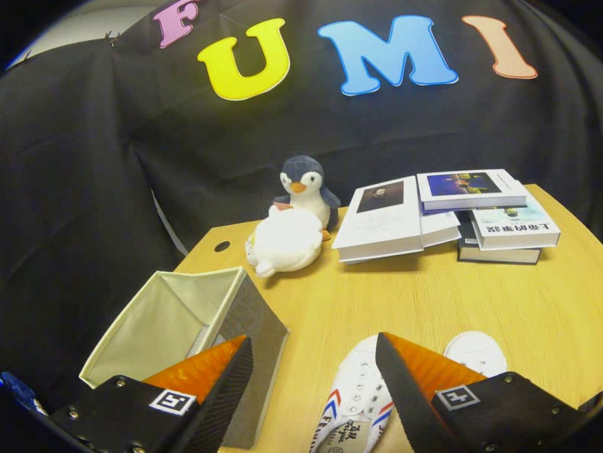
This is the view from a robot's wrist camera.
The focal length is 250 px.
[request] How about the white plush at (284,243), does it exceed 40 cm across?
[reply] No
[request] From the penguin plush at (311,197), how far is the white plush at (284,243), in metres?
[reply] 0.161
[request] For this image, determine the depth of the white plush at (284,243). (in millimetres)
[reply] 505
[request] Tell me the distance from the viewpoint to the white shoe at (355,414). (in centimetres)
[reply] 20.3
